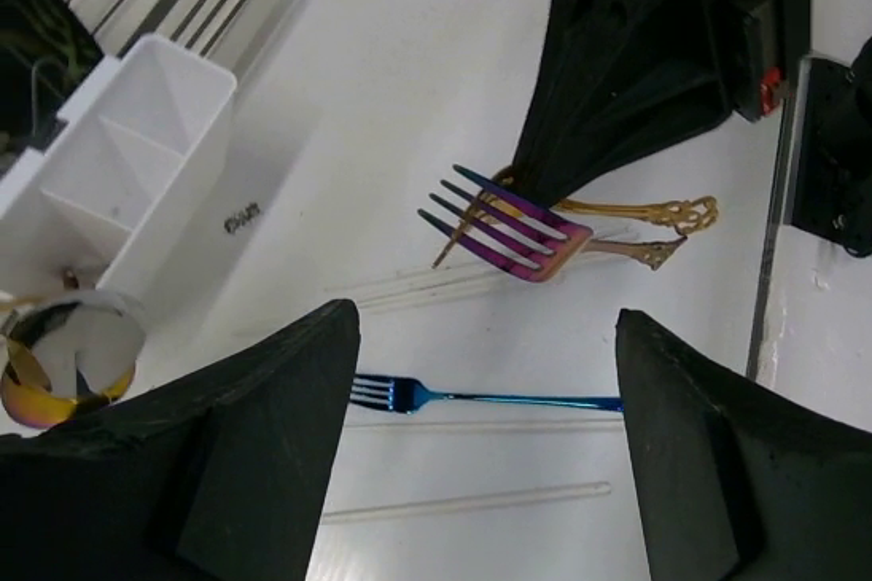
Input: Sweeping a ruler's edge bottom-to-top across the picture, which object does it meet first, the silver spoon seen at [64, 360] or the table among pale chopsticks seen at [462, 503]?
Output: the table among pale chopsticks
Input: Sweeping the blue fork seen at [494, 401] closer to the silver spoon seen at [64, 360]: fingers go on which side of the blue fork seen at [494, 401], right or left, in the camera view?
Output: right
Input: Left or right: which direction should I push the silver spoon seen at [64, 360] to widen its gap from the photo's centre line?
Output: left
